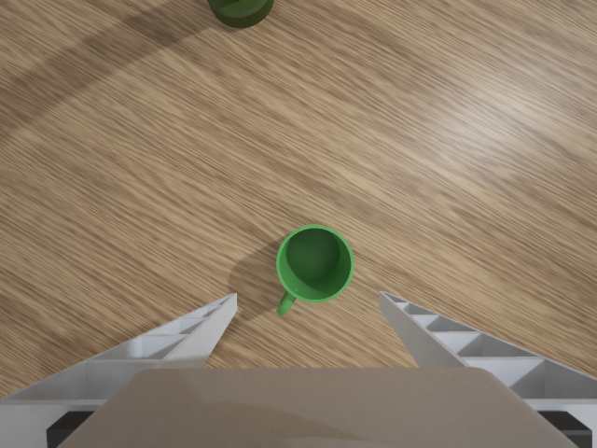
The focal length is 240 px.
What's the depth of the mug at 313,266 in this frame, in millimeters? 317 mm
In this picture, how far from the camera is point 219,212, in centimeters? 33 cm
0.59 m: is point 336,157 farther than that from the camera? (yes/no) No
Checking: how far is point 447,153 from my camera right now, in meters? 0.31 m
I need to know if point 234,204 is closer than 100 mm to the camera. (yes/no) No
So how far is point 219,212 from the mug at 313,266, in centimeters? 14 cm
